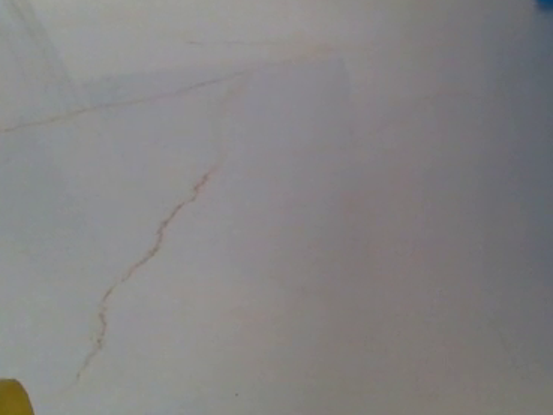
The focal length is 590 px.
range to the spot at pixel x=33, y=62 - 13.2 inches.
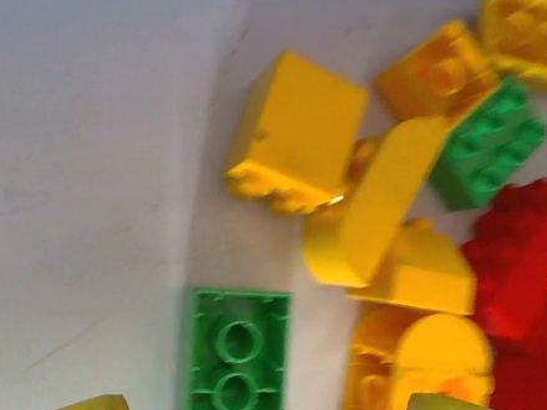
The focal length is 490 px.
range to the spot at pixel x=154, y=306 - 6.3 inches.
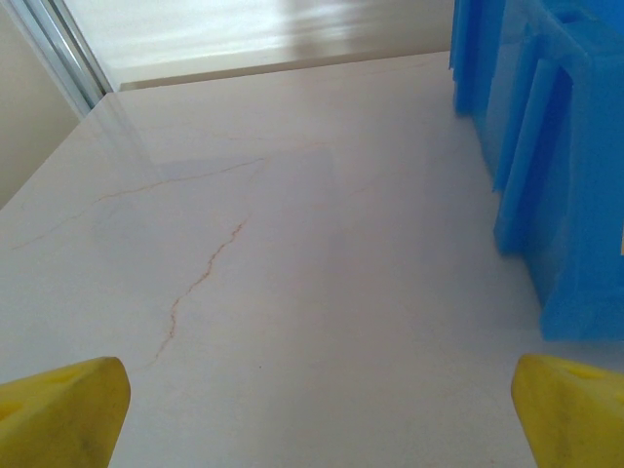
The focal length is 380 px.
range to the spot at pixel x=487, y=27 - 8.4 inches.
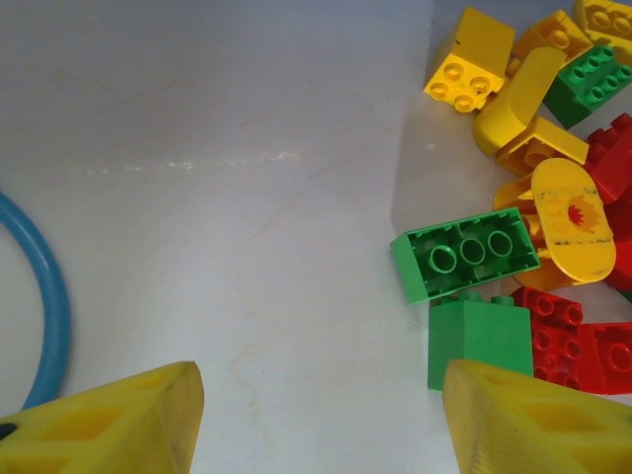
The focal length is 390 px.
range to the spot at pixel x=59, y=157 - 6.9 inches.
